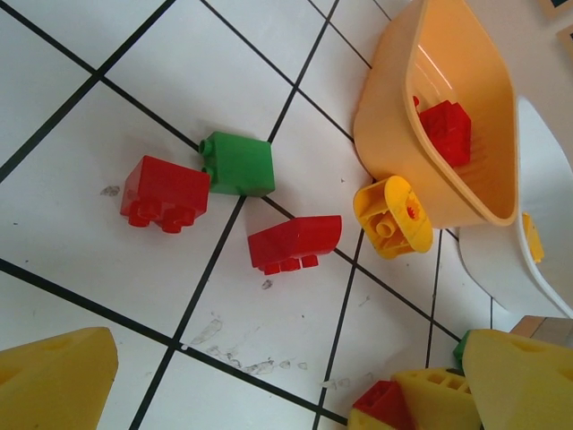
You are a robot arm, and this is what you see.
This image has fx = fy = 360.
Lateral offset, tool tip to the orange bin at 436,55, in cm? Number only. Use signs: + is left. -17.3
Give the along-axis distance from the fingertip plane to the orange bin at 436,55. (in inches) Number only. 15.1
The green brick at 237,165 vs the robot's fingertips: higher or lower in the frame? higher
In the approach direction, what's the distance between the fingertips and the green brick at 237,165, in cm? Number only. 12.3
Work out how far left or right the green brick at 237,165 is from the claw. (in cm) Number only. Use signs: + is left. 2.9
